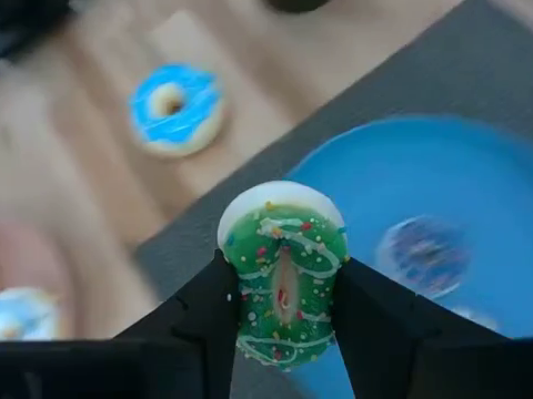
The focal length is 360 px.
Q: To be at the blue mini donut at (176, 101), must the green mini donut at (282, 242) go farther from the camera or closer to it?
A: farther
Q: Someone wants to drag the green mini donut at (282, 242) to the blue mini donut at (176, 101). Do they drag it right or left in the picture?
A: left
Q: Is the blue mini donut at (176, 101) too wide for a 1.3 in grip?
A: yes
Q: The blue mini donut at (176, 101) doesn't move. Which direction in the frame, up or down, does the green mini donut at (282, 242) have to travel to reach it?
A: up
